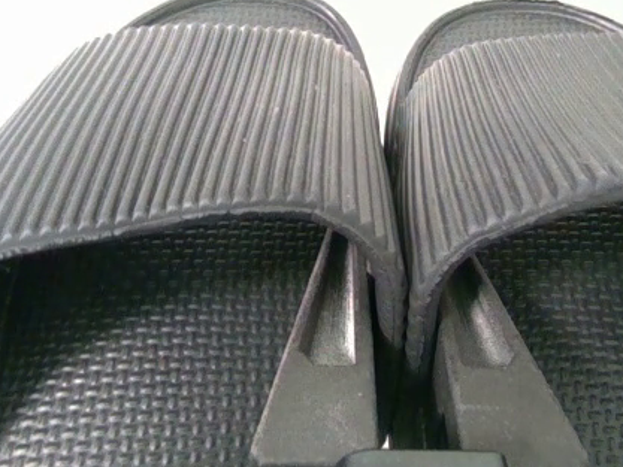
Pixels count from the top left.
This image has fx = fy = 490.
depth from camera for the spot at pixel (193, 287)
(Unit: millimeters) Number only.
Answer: 110
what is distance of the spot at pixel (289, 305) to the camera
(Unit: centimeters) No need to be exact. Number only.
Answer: 11
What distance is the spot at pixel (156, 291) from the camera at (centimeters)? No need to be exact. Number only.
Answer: 11
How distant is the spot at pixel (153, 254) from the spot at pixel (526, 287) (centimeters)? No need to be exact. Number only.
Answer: 8
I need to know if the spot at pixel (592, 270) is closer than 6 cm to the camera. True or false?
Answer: False.
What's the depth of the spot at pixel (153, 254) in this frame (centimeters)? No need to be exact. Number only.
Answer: 11
